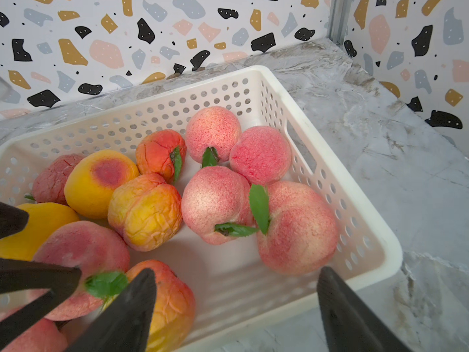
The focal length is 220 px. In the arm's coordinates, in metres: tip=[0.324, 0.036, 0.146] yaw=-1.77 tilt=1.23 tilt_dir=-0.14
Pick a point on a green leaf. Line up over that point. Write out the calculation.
Green leaf: at (258, 195)
Going straight down, the gripper lands at: (262, 330)
Gap right in the picture ≈ 0.007 m
Gap up in the picture ≈ 0.070 m
Picture right, in the arm's axes = (cos(yaw), sin(yaw)) = (cos(-1.77), sin(-1.77)) = (-0.198, -0.980)
Picture up, in the arm's axes = (-sin(yaw), cos(yaw)) = (0.980, -0.198)
Move = gap right · picture right + gap up · picture up = 0.007 · (-0.198, -0.980) + 0.070 · (0.980, -0.198) = (0.067, -0.021) m
New position = tip + move = (0.324, 0.036) + (0.067, -0.021) = (0.391, 0.015) m
Distance to move = √(0.067² + (-0.021)²) = 0.070 m
Already lined up (within 0.02 m)? 0.070 ≥ 0.02, so no
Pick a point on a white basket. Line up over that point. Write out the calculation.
White basket: at (247, 297)
Going straight down, the gripper lands at: (262, 330)
Gap right in the picture ≈ -0.013 m
Gap up in the picture ≈ 0.024 m
Picture right, in the arm's axes = (cos(yaw), sin(yaw)) = (cos(-1.77), sin(-1.77)) = (-0.198, -0.980)
Picture up, in the arm's axes = (-sin(yaw), cos(yaw)) = (0.980, -0.198)
Move = gap right · picture right + gap up · picture up = -0.013 · (-0.198, -0.980) + 0.024 · (0.980, -0.198) = (0.026, 0.008) m
New position = tip + move = (0.324, 0.036) + (0.026, 0.008) = (0.350, 0.044) m
Distance to move = √(0.026² + 0.008²) = 0.027 m
Already lined up (within 0.02 m)? 0.027 ≥ 0.02, so no
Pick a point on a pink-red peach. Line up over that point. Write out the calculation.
Pink-red peach: at (260, 154)
Going straight down, the gripper lands at: (262, 330)
Gap right in the picture ≈ 0.011 m
Gap up in the picture ≈ 0.128 m
Picture right, in the arm's axes = (cos(yaw), sin(yaw)) = (cos(-1.77), sin(-1.77)) = (-0.198, -0.980)
Picture up, in the arm's axes = (-sin(yaw), cos(yaw)) = (0.980, -0.198)
Move = gap right · picture right + gap up · picture up = 0.011 · (-0.198, -0.980) + 0.128 · (0.980, -0.198) = (0.123, -0.036) m
New position = tip + move = (0.324, 0.036) + (0.123, -0.036) = (0.447, 0.000) m
Distance to move = √(0.123² + (-0.036)²) = 0.128 m
Already lined up (within 0.02 m)? 0.128 ≥ 0.02, so no
